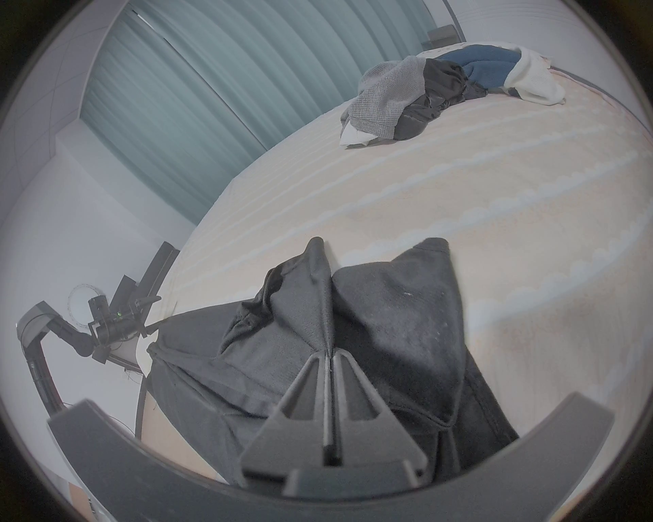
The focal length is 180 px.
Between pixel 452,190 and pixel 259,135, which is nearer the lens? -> pixel 452,190
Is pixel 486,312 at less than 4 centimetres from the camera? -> no
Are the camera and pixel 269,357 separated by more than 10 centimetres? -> yes
